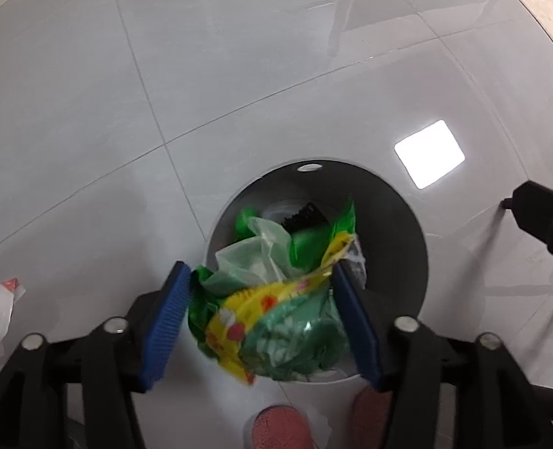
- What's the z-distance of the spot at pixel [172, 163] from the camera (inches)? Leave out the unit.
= 10.9
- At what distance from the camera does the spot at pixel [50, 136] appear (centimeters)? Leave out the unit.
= 28.0
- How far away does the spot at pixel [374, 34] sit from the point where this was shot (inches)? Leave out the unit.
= 12.1
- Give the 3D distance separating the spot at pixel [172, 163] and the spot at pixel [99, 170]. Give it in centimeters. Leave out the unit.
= 8.6
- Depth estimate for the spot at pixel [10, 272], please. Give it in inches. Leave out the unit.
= 10.0
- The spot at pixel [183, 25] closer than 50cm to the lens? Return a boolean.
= true
